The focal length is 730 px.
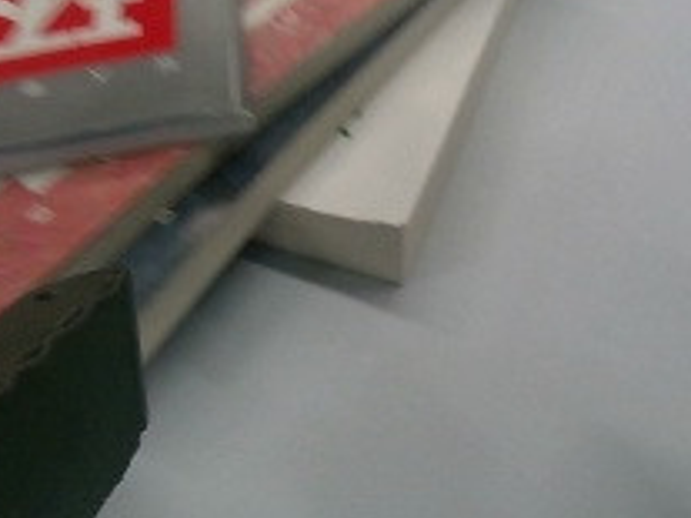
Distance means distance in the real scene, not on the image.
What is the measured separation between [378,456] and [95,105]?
7.4 centimetres

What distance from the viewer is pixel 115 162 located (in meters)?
0.120

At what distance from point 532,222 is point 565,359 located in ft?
0.100

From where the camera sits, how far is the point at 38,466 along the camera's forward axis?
6.9cm

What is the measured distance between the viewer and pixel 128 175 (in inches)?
4.67

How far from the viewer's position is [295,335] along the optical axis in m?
0.136

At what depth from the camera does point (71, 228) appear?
0.115 metres

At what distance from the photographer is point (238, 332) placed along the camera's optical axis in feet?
0.451

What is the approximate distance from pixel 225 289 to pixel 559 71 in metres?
0.091

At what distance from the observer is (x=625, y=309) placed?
5.20 inches

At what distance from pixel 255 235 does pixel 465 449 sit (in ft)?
0.187

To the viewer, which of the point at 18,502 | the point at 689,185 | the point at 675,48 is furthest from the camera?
the point at 675,48

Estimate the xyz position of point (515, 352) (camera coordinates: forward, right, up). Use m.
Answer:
(0.130, 0.031, -0.017)

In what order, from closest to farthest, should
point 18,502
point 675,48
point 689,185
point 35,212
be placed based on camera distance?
point 18,502 → point 35,212 → point 689,185 → point 675,48

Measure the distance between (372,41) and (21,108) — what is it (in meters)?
0.062

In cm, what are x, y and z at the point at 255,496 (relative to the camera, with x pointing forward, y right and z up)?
(12.1, -1.4, -3.9)

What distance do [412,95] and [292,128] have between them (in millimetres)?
27

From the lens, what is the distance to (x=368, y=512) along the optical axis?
0.118 meters

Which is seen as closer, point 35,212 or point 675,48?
point 35,212

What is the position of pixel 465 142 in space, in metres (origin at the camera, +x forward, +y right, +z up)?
(0.157, 0.027, 0.026)

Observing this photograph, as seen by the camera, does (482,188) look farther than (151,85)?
Yes

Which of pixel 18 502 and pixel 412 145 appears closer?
pixel 18 502

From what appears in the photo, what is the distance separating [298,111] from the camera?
130 mm
